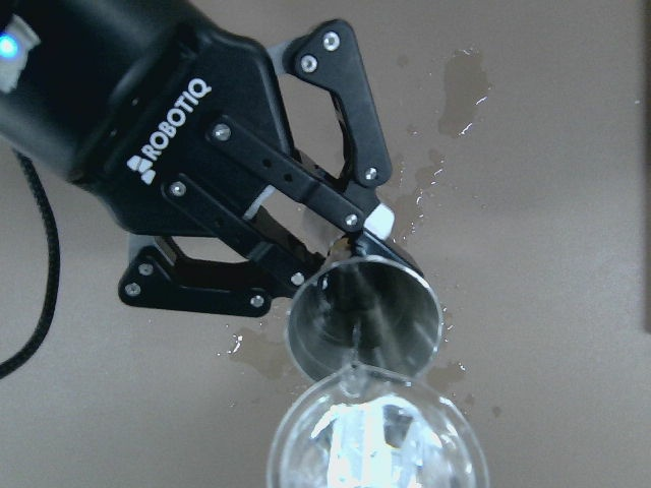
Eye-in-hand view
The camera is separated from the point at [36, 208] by 37.0 cm.
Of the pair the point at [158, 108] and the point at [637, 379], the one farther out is the point at [637, 379].
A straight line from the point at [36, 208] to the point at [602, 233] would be 42.9 cm long.
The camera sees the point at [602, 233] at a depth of 33.8 cm.
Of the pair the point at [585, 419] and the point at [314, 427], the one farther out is the point at [585, 419].
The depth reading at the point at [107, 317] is 37.8 cm.
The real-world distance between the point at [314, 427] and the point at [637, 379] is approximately 33.1 cm.
